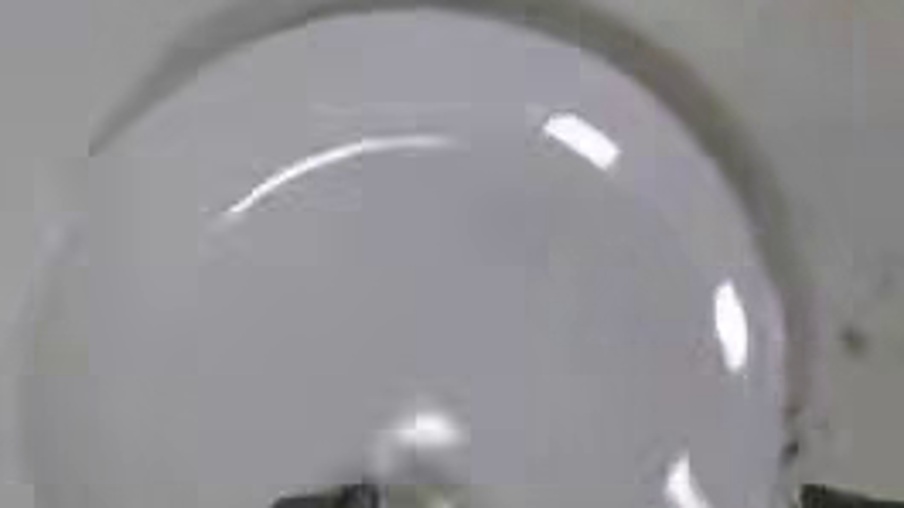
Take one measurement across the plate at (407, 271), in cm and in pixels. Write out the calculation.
Physical span: about 30.5 cm
Edges: (27, 334), (776, 296)
Apparent span = sqrt((776 - 27)^2 + (334 - 296)^2) = 750 px
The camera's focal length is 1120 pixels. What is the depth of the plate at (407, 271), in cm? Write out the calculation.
Distance from the camera = focal length * physical span / apparent span = 1120 * 30.5 / 750 = 45.5 cm
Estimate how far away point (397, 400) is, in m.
0.472
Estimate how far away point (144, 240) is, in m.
0.443
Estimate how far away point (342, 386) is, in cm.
46.7
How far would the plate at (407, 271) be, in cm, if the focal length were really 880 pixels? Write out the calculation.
Distance from the camera = focal length * physical span / apparent span = 880 * 30.5 / 750 = 35.8 cm
